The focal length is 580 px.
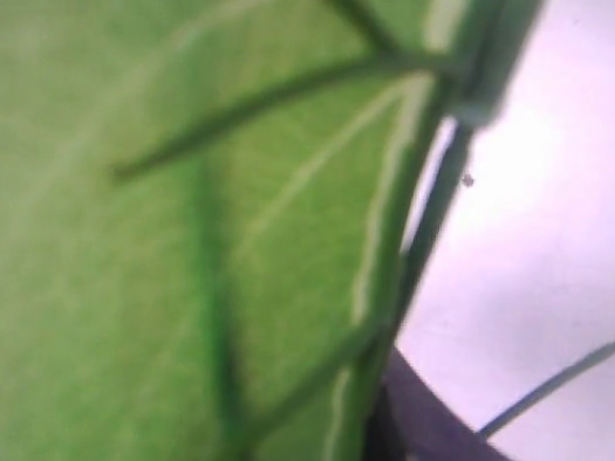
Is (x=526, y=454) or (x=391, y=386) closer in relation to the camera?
(x=391, y=386)

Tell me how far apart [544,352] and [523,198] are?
47 millimetres

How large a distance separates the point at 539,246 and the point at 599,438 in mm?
62

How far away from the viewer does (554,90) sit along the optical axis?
0.509 ft

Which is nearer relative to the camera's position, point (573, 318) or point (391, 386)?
point (391, 386)

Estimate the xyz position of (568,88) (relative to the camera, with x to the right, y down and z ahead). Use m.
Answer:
(0.071, -0.038, 0.155)

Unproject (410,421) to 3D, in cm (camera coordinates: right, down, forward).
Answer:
(1.4, 2.5, 7.8)

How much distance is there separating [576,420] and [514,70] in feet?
0.343

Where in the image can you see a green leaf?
(156, 248)

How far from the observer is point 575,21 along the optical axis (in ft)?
0.495

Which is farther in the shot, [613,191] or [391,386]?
[613,191]

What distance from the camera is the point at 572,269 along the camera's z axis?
0.165 metres

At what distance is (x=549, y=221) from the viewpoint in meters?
0.163

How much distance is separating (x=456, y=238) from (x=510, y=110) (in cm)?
3.8

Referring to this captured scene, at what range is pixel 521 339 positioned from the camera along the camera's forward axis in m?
0.170

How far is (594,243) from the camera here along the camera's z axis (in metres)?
0.163

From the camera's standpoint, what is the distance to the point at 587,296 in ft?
0.546

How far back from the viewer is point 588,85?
0.154m
